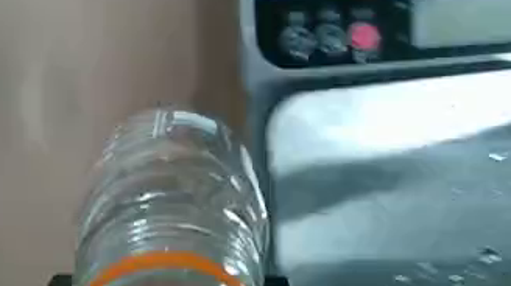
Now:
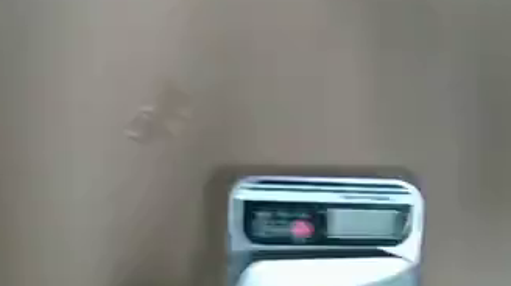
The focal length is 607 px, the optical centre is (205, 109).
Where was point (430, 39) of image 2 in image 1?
out of view
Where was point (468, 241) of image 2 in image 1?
out of view
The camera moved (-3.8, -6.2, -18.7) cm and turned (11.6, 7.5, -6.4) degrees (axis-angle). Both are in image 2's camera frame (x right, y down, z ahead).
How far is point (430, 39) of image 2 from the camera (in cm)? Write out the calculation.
Same point in image 1: out of view, so can't triangulate
Depth: about 48.1 cm
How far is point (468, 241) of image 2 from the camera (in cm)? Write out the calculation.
Same point in image 1: out of view, so can't triangulate
Depth: about 49.7 cm
